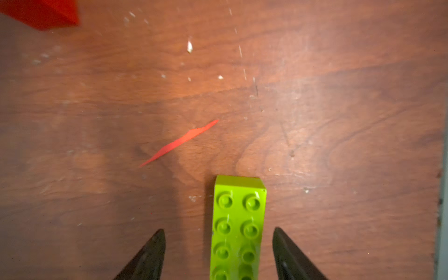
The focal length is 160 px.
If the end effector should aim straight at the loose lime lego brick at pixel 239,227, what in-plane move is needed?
0.011 m right and 0.003 m up should do it.

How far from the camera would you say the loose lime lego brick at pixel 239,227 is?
Maybe 0.095 m.

